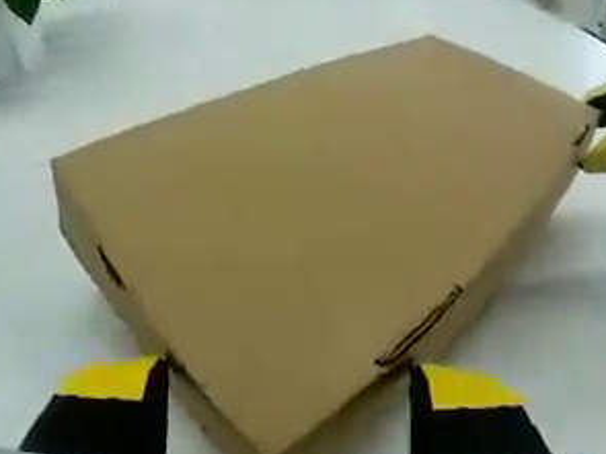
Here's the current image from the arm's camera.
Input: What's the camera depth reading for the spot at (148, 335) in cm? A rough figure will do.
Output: About 12 cm
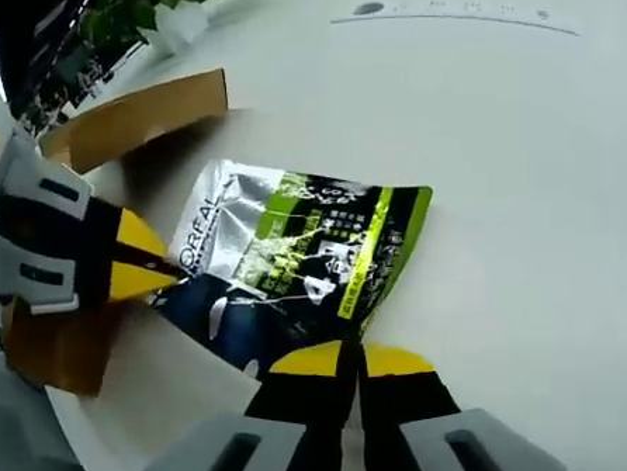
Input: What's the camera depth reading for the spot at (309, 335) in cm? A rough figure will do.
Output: About 14 cm
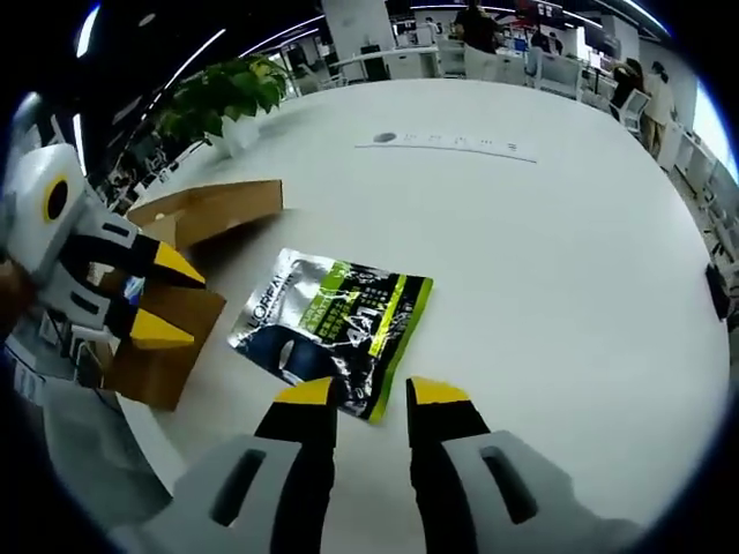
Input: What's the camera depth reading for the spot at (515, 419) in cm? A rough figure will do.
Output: About 12 cm
